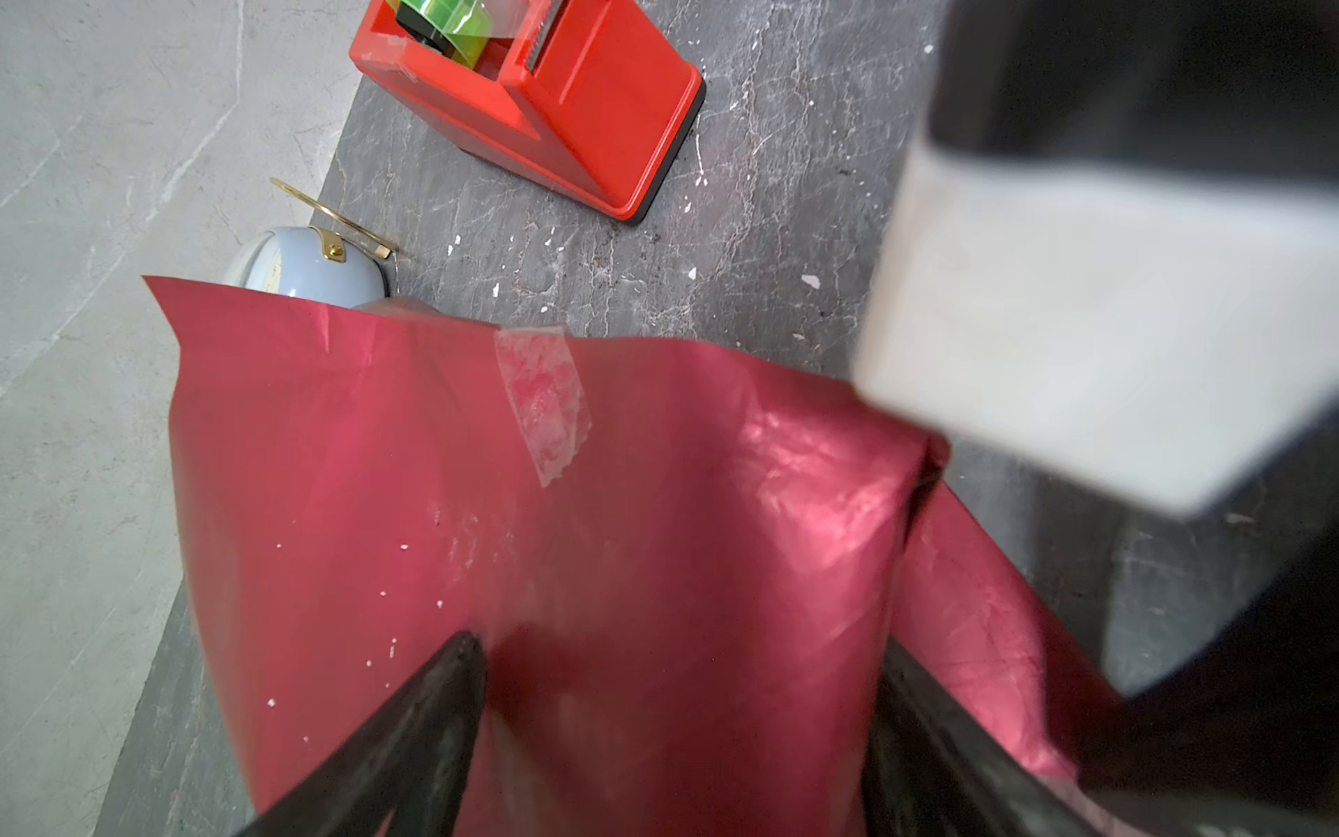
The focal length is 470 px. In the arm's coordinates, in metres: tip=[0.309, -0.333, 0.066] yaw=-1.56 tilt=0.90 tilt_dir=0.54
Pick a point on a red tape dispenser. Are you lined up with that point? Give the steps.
Red tape dispenser: at (574, 106)
Going straight down, the gripper lands at: (764, 626)
Offset right in the image ≈ -0.035 m
Offset up in the image ≈ 0.151 m
Image right, in the arm's axes = (cos(yaw), sin(yaw)) = (cos(-1.56), sin(-1.56)) = (0.011, -1.000)
Image up, in the arm's axes = (-sin(yaw), cos(yaw)) = (1.000, 0.011)
Move = offset right × image right + offset up × image up = -0.035 × (0.011, -1.000) + 0.151 × (1.000, 0.011) = (0.151, 0.037) m
New position = tip + move = (0.309, -0.333) + (0.151, 0.037) = (0.460, -0.296) m
Distance to move = √(0.151² + 0.037²) = 0.155 m
Lined up (within 0.02 m)? 0.155 ≥ 0.02, so no
